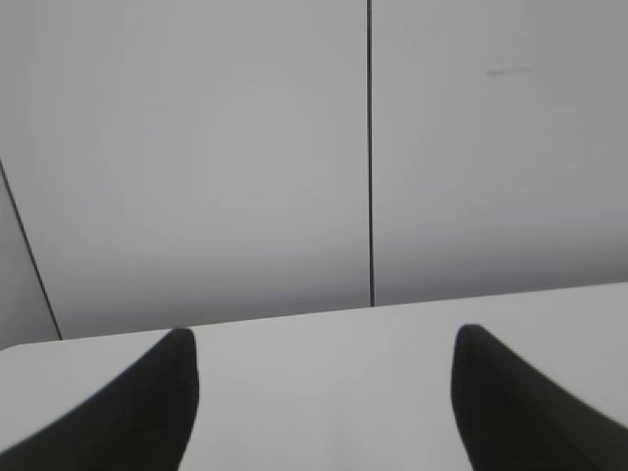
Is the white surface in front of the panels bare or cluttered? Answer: Bare
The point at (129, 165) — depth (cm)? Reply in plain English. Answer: The camera is 48.7 cm from the point at (129, 165).
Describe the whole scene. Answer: A plain white surface stretches out toward upright grey panels separated by thin dark seams. Two dark, blurry gripper fingers poke in from the bottom left and bottom right. Nothing is held between them.
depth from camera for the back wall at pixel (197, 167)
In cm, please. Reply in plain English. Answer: The camera is 49.1 cm from the back wall at pixel (197, 167).
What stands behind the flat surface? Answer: Plain grey panels with dark seams
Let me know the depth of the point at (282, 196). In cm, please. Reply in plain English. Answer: Maybe 51.0 cm.
